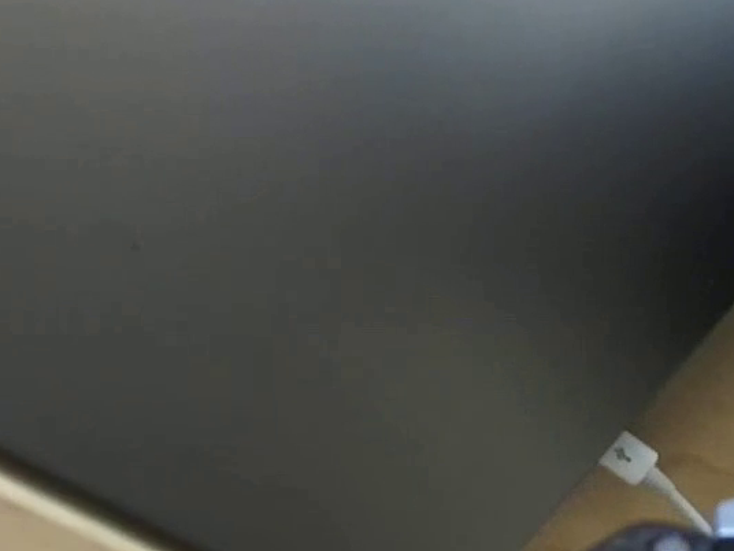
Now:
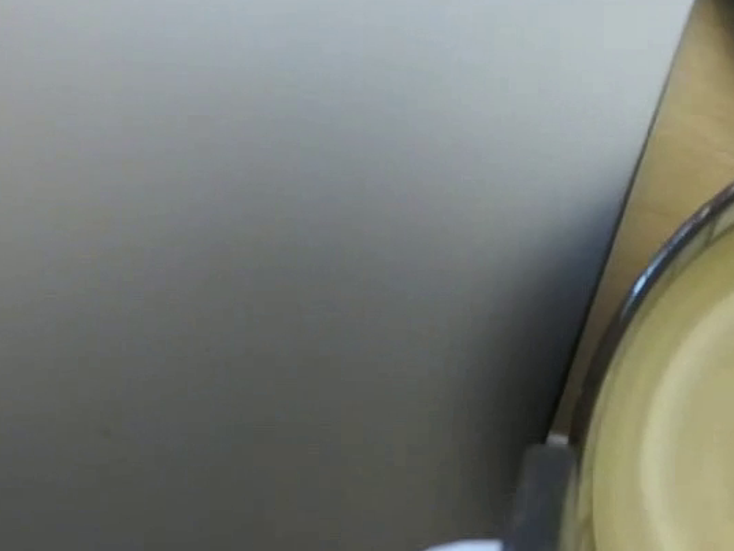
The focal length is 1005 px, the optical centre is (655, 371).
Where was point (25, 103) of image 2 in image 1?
out of view
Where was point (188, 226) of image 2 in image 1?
[330, 42]
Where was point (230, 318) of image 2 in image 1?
[334, 168]
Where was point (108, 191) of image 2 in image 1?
out of view
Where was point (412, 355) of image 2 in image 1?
[517, 289]
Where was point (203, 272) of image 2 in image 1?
[326, 102]
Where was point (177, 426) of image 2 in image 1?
[223, 268]
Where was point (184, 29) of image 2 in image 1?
out of view
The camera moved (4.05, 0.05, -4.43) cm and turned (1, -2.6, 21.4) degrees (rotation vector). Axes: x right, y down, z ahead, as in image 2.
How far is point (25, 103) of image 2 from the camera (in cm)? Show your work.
Same point in image 1: out of view, so can't triangulate
Depth by eye ≈ 22.5 cm
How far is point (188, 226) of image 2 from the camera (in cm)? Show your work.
Same point in image 1: (330, 42)
Lens distortion: small
Corrected for the turn = (330, 42) rotated by (-1, 2.6, -21.4) degrees = (288, 196)
Disparity in x = 288 − 188 = 100 px
Pixels from centre = 288 − 655 = -367 px
Depth = (focal length × move right − pixels from centre × move ahead) ÷ disparity = (1005 × 4.05 − (-367) × (-4.43)) ÷ 100 = (4070.25 − 1625.81) ÷ 100 = 2444.44 ÷ 100 = 24.4 cm
